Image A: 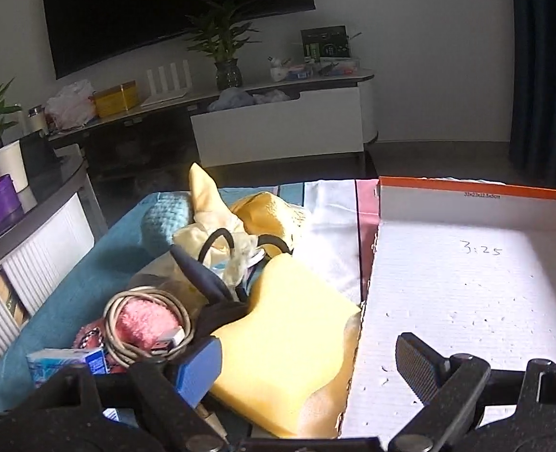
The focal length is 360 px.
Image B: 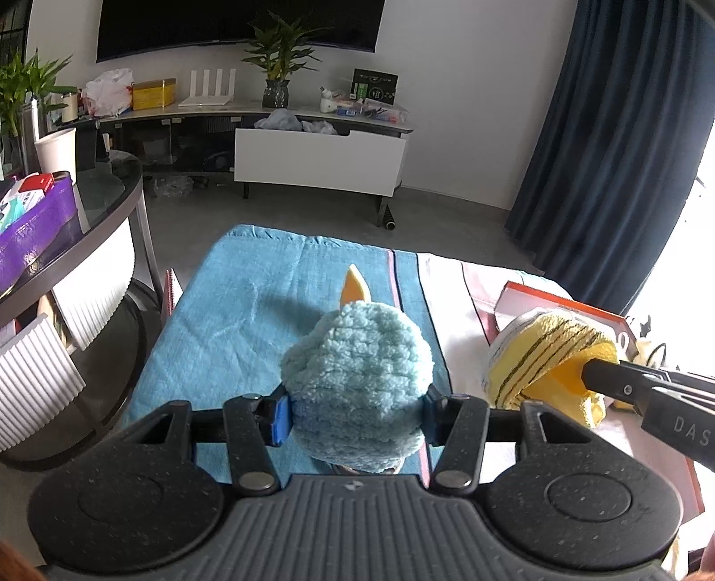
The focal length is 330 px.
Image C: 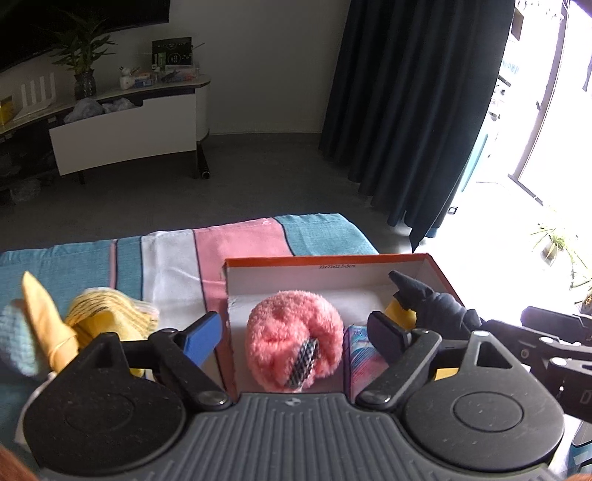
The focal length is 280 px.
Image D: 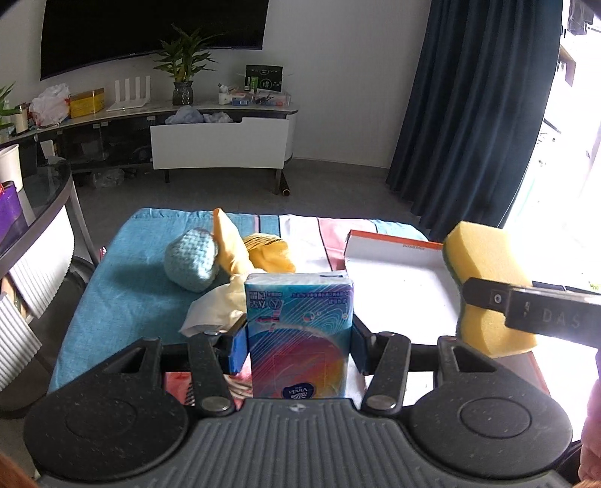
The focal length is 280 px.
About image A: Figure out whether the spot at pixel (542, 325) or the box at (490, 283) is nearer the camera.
The spot at pixel (542, 325)
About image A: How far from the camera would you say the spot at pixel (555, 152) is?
97.4 centimeters
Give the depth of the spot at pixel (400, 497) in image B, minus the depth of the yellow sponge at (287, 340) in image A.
-15.8 centimeters
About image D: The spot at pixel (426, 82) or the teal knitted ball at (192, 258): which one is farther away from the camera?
The spot at pixel (426, 82)
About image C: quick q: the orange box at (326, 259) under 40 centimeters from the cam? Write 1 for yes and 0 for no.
1
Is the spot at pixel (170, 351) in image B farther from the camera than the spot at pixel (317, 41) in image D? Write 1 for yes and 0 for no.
0
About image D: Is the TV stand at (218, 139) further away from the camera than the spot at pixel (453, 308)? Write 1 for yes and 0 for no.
1
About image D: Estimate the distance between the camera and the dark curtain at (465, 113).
93.2 centimeters
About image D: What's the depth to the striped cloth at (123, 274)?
33.7 centimeters
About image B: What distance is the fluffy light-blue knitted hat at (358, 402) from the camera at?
10.9 centimeters
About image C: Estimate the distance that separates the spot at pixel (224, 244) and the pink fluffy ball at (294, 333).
16.8 centimeters
